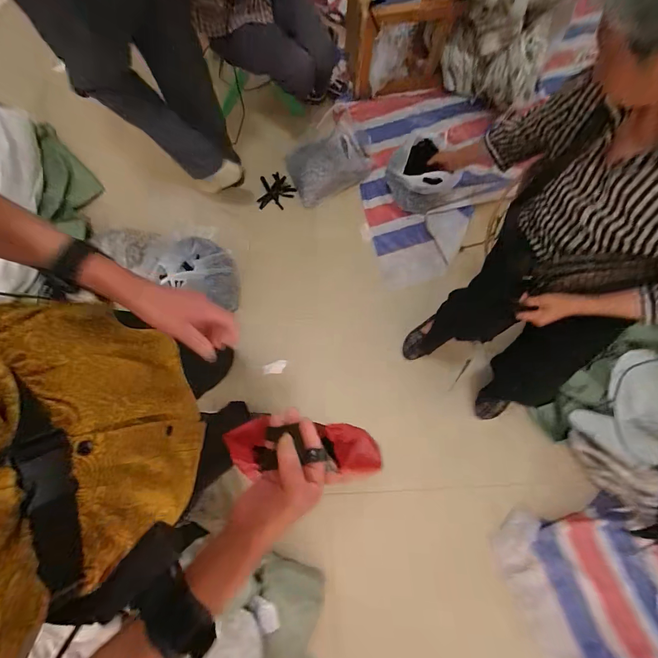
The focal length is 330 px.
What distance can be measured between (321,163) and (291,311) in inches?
22.85

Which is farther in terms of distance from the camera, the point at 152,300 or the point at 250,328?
the point at 250,328

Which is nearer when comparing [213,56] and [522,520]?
[522,520]

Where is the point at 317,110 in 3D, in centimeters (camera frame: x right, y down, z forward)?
(-5.1, -93.1, 141.7)

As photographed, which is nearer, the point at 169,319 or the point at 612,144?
the point at 169,319

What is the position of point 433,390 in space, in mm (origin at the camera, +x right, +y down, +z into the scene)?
(390, 230, 1247)

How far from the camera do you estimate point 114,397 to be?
0.331 m

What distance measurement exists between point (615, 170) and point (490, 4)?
2.822ft

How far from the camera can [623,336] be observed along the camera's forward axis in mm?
1074

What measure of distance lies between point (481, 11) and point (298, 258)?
102.7 centimetres

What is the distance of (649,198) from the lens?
60.2 cm

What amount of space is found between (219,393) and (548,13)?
167.0cm

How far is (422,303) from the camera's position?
124.5 cm

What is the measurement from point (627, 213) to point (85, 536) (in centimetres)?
94.7

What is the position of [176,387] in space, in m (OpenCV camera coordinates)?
(-0.206, 0.078, 0.448)

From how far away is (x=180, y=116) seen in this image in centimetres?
104.8

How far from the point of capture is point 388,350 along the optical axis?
4.213ft

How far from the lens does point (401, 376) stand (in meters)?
1.283

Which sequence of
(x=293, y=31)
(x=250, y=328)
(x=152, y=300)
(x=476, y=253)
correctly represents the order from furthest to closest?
(x=250, y=328) > (x=476, y=253) > (x=293, y=31) > (x=152, y=300)

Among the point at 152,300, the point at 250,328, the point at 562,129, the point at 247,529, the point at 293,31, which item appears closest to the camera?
the point at 247,529

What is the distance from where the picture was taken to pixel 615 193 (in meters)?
0.645

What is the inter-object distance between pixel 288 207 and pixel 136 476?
120.0cm

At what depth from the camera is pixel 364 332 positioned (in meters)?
1.311
